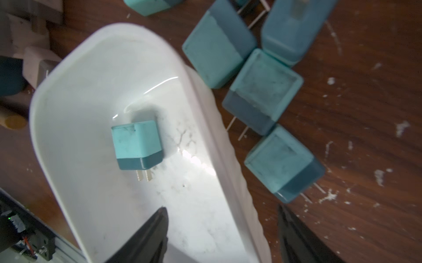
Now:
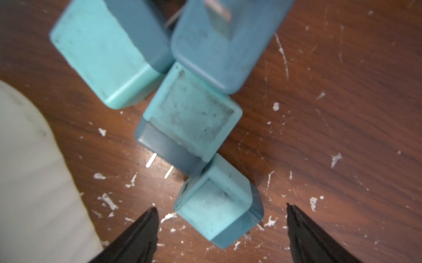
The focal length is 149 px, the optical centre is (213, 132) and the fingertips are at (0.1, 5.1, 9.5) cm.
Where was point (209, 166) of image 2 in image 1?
[275, 127]
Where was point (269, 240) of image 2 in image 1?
[330, 217]
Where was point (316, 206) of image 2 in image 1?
[383, 180]
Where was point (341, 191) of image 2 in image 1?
[414, 163]
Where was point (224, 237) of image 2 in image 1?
[288, 190]
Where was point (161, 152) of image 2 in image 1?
[240, 114]
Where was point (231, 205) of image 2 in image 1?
[294, 158]
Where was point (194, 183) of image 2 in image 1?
[263, 140]
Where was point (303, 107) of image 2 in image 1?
[358, 79]
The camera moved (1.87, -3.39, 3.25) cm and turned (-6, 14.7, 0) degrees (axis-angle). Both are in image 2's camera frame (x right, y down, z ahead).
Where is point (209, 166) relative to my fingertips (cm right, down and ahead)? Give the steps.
In image 1: (275, 127)
Lens distortion: small
Corrected for the turn = (275, 127) rotated by (6, -14.7, 0) degrees = (234, 112)
Disparity in y = 112 - 166 = -54 px
Pixels from centre = 112 - 132 = -20 px
Depth = (focal length · move down - pixels from centre · move ahead) / disparity = (149 · (-3.39) - (-20) · 3.25) / (-54) = (-505.11 - (-65)) / (-54) = -440.11 / (-54) = 8.2 cm
Right of the camera = (x - centre x) · depth / focal length = (209 - 213) · 8.2 / 149 = -0.2 cm
Down from the camera = (y - centre y) · depth / focal length = (166 - 132) · 8.2 / 149 = 1.9 cm
From the fingertips = (right, down, depth) - fingertips = (-0.2, 1.9, 8.2) - (0.1, 5.1, 9.5) = (-0.3, -3.2, -1.3) cm
If I closed now, would that point be between the fingertips? no
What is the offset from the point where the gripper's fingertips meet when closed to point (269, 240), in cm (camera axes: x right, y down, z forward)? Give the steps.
In image 1: (330, 217)
Lens distortion: small
Corrected for the turn = (330, 217) rotated by (6, -14.7, 0) degrees = (274, 187)
Disparity in y = 187 - 240 = -53 px
Pixels from centre = 187 - 132 = 55 px
Depth = (focal length · move down - pixels from centre · move ahead) / disparity = (149 · (-3.39) - 55 · 3.25) / (-53) = (-505.11 - 178.75) / (-53) = -683.86 / (-53) = 12.9 cm
Right of the camera ≈ 4.8 cm
Down from the camera ≈ 8.8 cm
From the fingertips = (right, down, depth) - fingertips = (4.8, 8.8, 12.9) - (0.1, 5.1, 9.5) = (4.7, 3.7, 3.4) cm
If I closed now, would that point be between the fingertips? no
